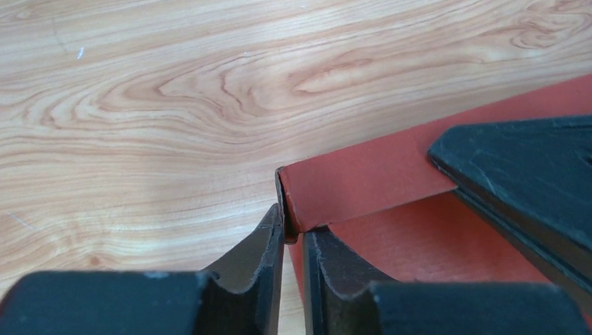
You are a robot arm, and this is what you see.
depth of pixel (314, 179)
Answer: about 112mm
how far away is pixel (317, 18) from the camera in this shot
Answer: about 199mm
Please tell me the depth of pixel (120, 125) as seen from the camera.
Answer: about 203mm
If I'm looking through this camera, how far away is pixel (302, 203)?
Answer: about 112mm
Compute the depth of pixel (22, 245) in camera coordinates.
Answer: about 202mm
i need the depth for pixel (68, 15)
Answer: about 212mm
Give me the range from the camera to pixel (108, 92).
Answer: about 205mm
